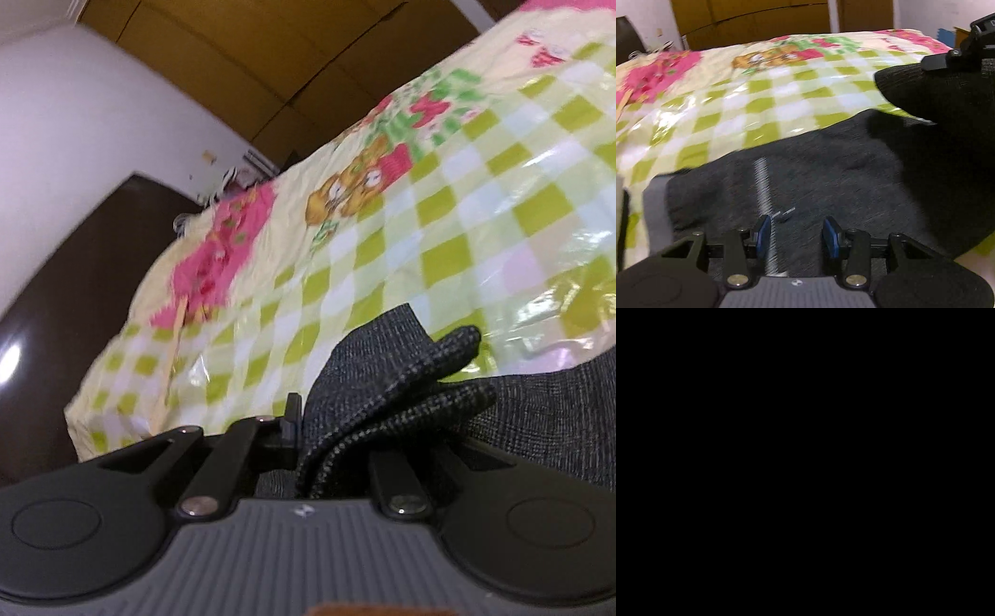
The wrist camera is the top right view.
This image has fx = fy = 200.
Q1. I want the depth gap: how far behind the point at (709,292) is the dark grey knitted pants at (822,169)?
A) 9 cm B) 4 cm C) 14 cm D) 6 cm
A1. C

Q2. I want the depth gap: how far behind the point at (917,249) is the point at (846,17)?
A) 45 cm B) 78 cm C) 134 cm D) 231 cm
A2. D

Q3. I want the depth gap: how far behind the point at (812,71) is the point at (826,1)?
A) 232 cm B) 74 cm C) 410 cm D) 131 cm
A3. D

Q4. I want the depth gap: how far behind the point at (682,93) is the point at (654,29)?
A) 15 cm B) 31 cm C) 68 cm D) 7 cm
A4. C

Q5. need distance the dark grey knitted pants at (822,169) to the point at (917,249)
A) 52 cm B) 25 cm C) 12 cm D) 110 cm
A5. C

Q6. Please compute the straight-line distance between the point at (682,93) and the point at (654,29).
A) 153 cm B) 70 cm
A6. A

Q7. If you stretched a string from the point at (826,1) straight to the point at (812,71), how long would it be?
A) 103 cm B) 774 cm C) 395 cm D) 201 cm
A7. D

